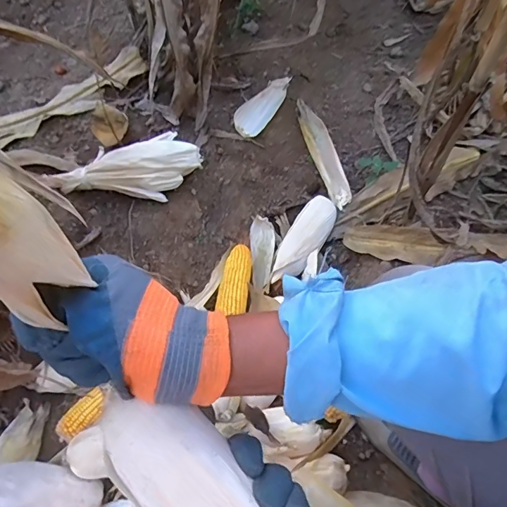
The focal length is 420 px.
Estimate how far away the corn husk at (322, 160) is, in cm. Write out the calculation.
Opposite edges: (299, 98), (345, 206)
True size ~ 24.8 cm
Apparent size = sqrt((345 - 299)**2 + (206 - 98)**2) = 117 px
Distance from the camera = focal length * true size / apparent size = 420 * 24.8 / 117 = 89.0 cm
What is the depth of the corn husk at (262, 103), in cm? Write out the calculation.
Opposite edges: (291, 77), (237, 131)
True size ~ 16.5 cm
Apparent size = sqrt((291 - 237)**2 + (131 - 77)**2) = 76 px
Distance from the camera = focal length * true size / apparent size = 420 * 16.5 / 76 = 91.2 cm
